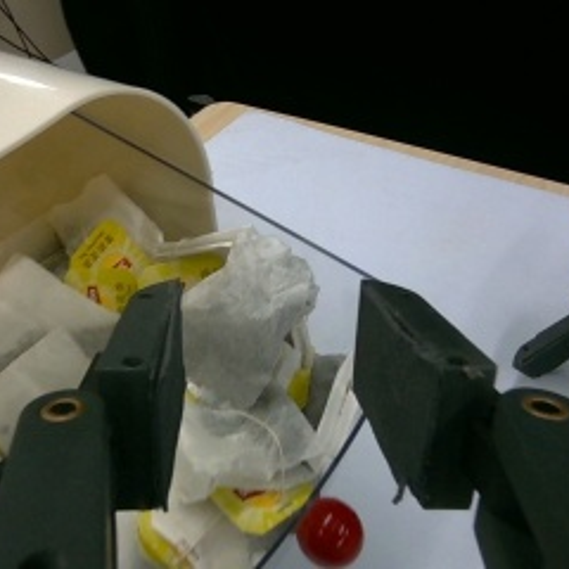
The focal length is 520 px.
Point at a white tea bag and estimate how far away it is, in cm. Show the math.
Position in the image: (250, 295)
Edge pixels: (196, 382), (275, 239)
Span in the image = √((275 - 196)² + (382 - 239)²) = 163 px
Physical span ≈ 4.6 cm
Depth = focal length · physical span / span in the image = 520 · 4.6 / 163 = 14.7 cm
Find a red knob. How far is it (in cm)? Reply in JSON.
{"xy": [330, 529], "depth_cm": 12.8}
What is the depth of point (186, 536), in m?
0.129
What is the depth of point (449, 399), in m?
0.072
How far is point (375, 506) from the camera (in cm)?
25.4
